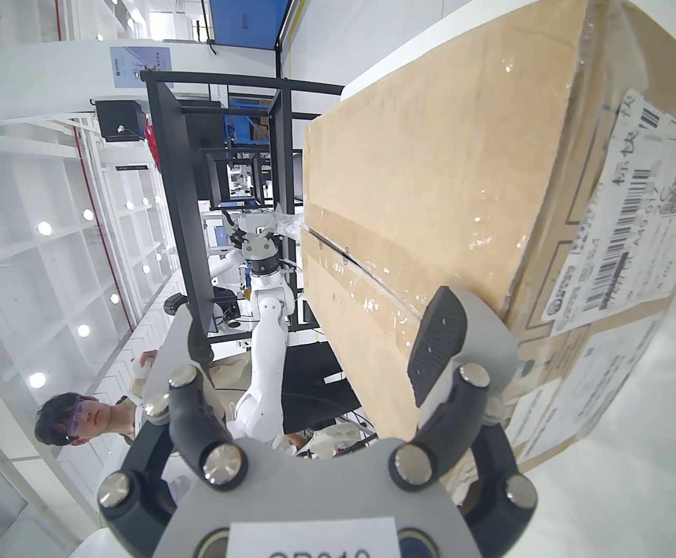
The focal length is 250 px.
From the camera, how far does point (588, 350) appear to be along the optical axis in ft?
0.380

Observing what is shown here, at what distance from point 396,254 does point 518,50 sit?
0.095 m

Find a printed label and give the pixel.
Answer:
(617, 228)

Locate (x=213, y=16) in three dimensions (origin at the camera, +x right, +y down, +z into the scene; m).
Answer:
(-1.311, -3.051, 2.573)

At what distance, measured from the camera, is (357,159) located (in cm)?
16.8

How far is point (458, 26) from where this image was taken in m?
0.250

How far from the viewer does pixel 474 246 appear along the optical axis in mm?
93

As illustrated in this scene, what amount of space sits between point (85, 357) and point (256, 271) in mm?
4655

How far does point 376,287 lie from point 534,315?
9.1cm

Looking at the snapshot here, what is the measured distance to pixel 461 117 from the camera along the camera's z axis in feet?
0.294

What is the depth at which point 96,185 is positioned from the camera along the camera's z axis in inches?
146.48

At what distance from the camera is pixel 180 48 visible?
111.68 inches

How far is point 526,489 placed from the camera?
0.205ft

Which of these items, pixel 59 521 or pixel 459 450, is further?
pixel 59 521

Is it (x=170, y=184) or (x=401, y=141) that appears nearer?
(x=401, y=141)

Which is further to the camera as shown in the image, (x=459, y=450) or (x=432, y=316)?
(x=432, y=316)

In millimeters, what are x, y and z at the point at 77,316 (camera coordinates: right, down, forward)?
(-3617, 412, 3528)

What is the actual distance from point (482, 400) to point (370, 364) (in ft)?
0.443
